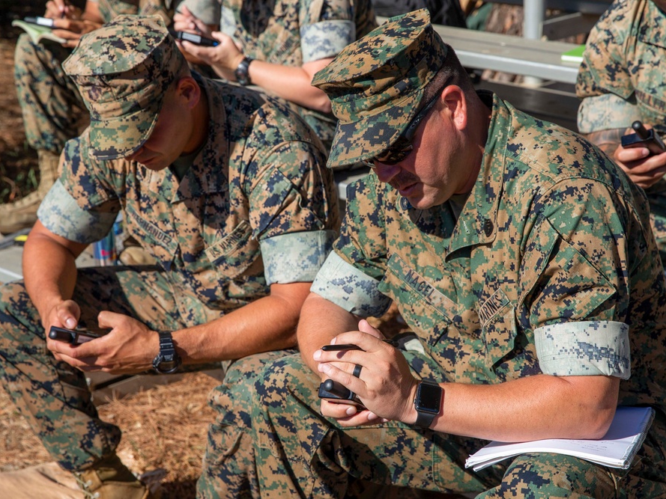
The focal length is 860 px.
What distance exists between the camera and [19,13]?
26.4 ft

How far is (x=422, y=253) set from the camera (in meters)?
2.19

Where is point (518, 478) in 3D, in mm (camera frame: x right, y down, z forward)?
(380, 471, 1766)

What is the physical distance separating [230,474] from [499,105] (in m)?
1.22

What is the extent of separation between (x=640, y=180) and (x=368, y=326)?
1159mm

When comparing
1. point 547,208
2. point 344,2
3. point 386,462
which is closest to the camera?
point 547,208

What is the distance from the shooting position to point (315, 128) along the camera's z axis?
362 centimetres

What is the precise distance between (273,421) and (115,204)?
1109 mm

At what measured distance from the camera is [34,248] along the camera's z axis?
2.86m

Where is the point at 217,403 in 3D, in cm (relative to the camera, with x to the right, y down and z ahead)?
(-32, 43, 242)

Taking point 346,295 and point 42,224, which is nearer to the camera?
point 346,295

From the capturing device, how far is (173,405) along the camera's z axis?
359 centimetres

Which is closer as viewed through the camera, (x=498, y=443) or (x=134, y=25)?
(x=498, y=443)

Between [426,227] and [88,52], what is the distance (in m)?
1.11

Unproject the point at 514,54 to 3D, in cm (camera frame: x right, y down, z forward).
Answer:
(78, -84, 369)

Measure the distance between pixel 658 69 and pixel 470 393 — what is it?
5.23ft

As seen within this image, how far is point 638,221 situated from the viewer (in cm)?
189

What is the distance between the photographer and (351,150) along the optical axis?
1925mm

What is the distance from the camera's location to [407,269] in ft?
7.26

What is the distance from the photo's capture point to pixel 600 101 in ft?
9.95

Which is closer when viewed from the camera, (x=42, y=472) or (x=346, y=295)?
(x=346, y=295)

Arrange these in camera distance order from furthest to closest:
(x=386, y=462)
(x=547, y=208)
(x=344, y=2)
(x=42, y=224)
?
(x=344, y=2) > (x=42, y=224) > (x=386, y=462) > (x=547, y=208)

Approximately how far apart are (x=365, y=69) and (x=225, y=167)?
0.89m
